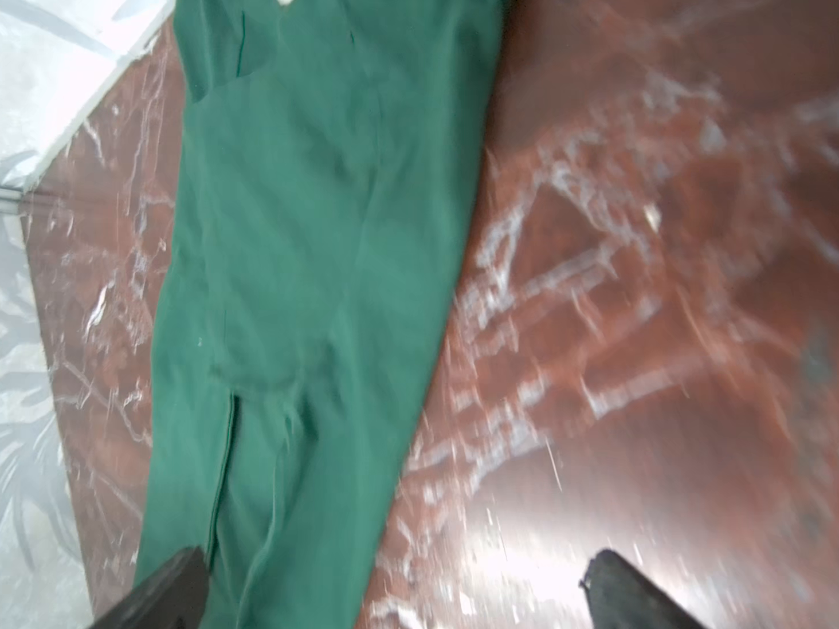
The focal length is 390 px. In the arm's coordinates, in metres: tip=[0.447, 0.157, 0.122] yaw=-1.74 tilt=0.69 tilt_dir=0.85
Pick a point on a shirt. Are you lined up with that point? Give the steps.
Shirt: pixel (309, 236)
Where the gripper would land if lowered straight down: (524, 426)
Error right in the picture ≈ -0.136 m
Error up in the picture ≈ 0.093 m
Picture right, in the arm's axes = (cos(yaw), sin(yaw)) = (cos(-1.74), sin(-1.74)) = (-0.168, -0.986)
Picture up, in the arm's axes = (-sin(yaw), cos(yaw)) = (0.986, -0.168)
Move = error right × picture right + error up × picture up = -0.136 × (-0.168, -0.986) + 0.093 × (0.986, -0.168) = (0.115, 0.118) m
New position = tip + move = (0.447, 0.157) + (0.115, 0.118) = (0.562, 0.275) m
Distance to move = √(0.115² + 0.118²) = 0.165 m
Lined up (within 0.02 m)? 0.165 ≥ 0.02, so no
